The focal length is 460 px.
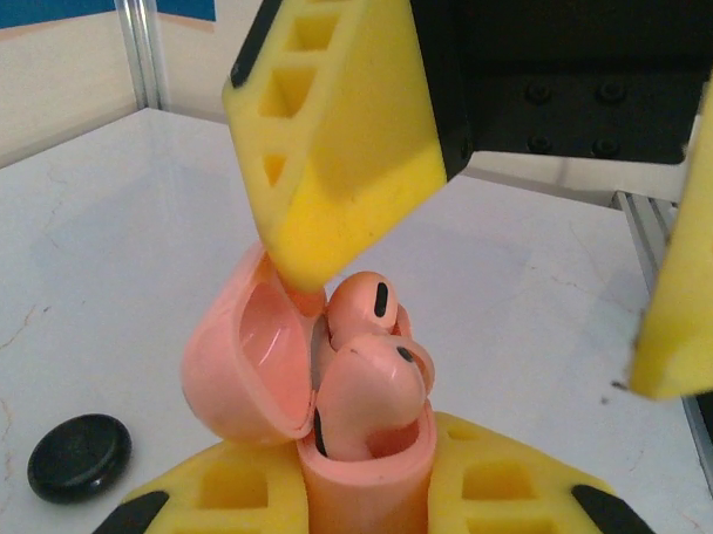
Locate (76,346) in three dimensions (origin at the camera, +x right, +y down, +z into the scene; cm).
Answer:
(-20.1, 5.7, 33.2)

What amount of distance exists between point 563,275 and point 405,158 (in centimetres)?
40.5

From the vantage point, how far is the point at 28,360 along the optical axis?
31.8 centimetres

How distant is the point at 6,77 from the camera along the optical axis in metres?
0.549

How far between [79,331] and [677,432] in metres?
0.435

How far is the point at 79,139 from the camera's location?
0.609 meters

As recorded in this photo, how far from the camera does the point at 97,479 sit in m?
0.242

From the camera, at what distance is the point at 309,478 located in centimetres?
6.4

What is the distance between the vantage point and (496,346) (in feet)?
1.203

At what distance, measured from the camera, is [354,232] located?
8.7 cm

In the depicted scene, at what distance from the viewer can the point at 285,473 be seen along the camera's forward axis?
2.58 inches

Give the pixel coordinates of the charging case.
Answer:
(365, 486)

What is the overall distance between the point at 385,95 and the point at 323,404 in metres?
0.058

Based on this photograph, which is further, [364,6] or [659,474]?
[659,474]

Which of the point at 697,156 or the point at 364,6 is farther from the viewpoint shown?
the point at 364,6

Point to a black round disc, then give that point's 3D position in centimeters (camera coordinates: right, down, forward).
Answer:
(80, 458), at (-14.9, 10.3, 24.8)

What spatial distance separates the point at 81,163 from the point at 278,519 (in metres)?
0.615

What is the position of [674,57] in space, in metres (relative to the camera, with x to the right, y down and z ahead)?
(0.066, -0.043, 0.094)

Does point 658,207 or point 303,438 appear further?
point 658,207
